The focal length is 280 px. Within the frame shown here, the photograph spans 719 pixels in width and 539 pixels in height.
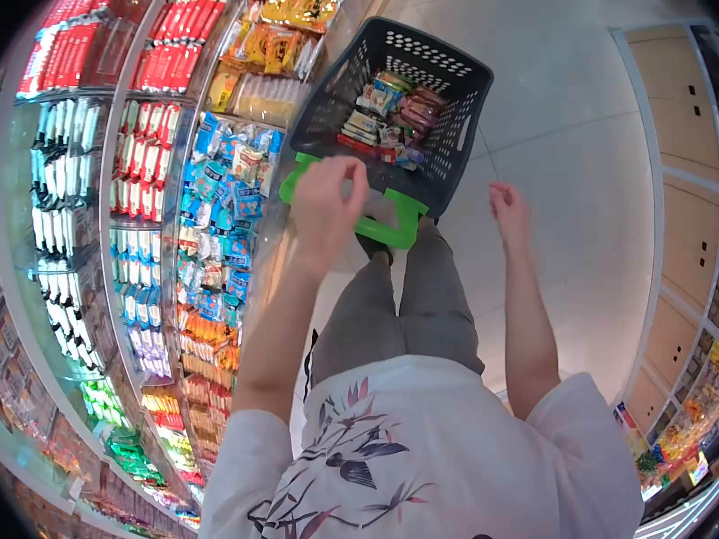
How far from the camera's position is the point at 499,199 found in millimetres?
422

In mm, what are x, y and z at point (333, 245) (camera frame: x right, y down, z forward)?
(-30, -27, 320)

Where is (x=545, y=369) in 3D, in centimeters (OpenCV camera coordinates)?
(25.9, 14.1, 30.4)

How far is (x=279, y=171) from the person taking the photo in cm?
67.7

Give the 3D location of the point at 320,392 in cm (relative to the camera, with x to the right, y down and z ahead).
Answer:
(-6.2, 19.0, 39.6)

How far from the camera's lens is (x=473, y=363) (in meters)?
0.449

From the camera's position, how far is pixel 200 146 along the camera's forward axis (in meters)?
0.594

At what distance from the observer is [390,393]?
300 millimetres

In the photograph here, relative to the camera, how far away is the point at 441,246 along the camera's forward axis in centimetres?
74.8

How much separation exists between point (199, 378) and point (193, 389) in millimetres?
90

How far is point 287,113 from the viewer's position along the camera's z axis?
639 millimetres

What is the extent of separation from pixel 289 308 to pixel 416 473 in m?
0.233

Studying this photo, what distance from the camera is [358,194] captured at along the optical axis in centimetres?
31.0

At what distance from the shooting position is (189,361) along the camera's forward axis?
1015 mm
